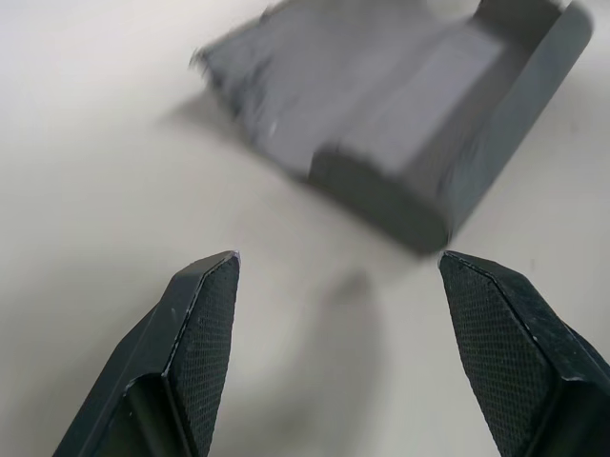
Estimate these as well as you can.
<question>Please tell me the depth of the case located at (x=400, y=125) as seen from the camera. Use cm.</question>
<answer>16.5 centimeters</answer>
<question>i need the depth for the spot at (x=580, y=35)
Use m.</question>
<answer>0.176 meters</answer>
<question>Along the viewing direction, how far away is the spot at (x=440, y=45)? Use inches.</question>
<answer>7.9 inches</answer>
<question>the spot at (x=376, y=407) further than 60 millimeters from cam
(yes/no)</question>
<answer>yes</answer>
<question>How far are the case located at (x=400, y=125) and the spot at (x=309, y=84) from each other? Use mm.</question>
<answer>47 millimeters</answer>
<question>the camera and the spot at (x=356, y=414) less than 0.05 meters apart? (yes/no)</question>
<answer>no</answer>
